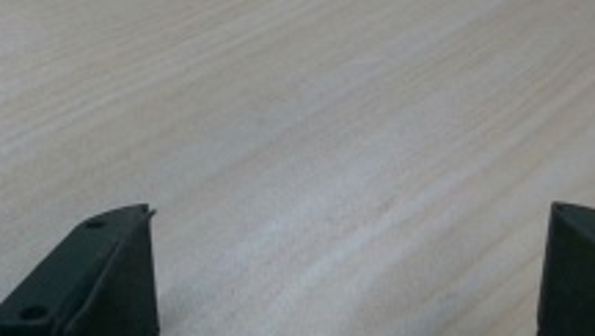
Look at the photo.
Query: Is pixel column 477, row 152 at a shallower depth than pixel column 15, row 235? Reply YES or NO.
Result: NO
Query: Is the gap between the camera and pixel column 453, row 260 smaller than 0.07 metres? Reply YES or NO.
Result: NO
Query: At what distance from the camera does pixel column 392, row 72 appear?
Result: 0.155 metres
Query: Estimate, in the real 3D scene, the distance from pixel column 392, row 72 to pixel column 519, row 147.
Result: 0.037 metres
Query: How far away from the viewer does pixel column 392, row 183 sit?
Result: 0.135 metres
Query: For this image, determine the depth of pixel column 491, row 166.
Result: 0.142 metres
Query: Compute the depth of pixel column 519, row 147 in camera coordinates.
Result: 0.147 metres
